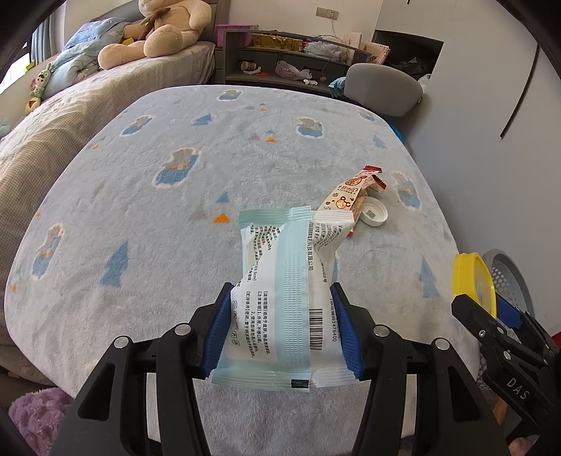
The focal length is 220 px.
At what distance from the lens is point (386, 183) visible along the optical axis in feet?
0.98

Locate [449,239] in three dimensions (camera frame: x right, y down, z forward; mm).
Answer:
(257, 0, 258)

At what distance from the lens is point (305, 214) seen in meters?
0.13

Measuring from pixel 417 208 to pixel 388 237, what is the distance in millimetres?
100

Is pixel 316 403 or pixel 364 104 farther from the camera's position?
pixel 364 104

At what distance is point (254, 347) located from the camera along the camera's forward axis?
9.1cm

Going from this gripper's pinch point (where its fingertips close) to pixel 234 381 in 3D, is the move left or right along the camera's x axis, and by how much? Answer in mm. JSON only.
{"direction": "left", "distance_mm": 23}

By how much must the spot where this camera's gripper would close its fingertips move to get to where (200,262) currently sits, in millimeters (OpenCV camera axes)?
(-75, -14, 57)

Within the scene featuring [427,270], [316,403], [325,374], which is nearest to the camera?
[325,374]

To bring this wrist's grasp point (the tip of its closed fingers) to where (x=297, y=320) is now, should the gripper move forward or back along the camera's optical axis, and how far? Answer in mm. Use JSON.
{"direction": "back", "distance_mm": 41}

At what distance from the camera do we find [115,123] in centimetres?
32.3

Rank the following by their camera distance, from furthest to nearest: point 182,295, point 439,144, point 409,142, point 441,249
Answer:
point 409,142 → point 439,144 → point 441,249 → point 182,295

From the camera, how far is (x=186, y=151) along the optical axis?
276mm

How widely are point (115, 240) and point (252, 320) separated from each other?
19.2 cm

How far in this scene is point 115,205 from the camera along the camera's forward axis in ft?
0.68

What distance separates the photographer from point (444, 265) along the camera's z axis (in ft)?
0.75

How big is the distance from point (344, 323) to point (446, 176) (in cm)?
80.7

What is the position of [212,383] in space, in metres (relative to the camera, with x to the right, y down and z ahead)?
(-0.053, 0.109, 0.131)

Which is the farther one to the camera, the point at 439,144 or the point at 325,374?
the point at 439,144

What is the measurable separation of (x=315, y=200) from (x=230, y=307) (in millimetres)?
186

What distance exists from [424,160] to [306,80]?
0.78m

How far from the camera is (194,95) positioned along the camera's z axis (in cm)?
40.9

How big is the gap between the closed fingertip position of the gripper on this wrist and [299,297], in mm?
39

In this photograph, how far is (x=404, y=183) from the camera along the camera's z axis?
311 millimetres

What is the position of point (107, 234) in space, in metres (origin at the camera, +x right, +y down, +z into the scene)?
(-0.196, -0.006, 0.185)

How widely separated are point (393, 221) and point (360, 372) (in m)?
0.24

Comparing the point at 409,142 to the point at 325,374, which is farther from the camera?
the point at 409,142
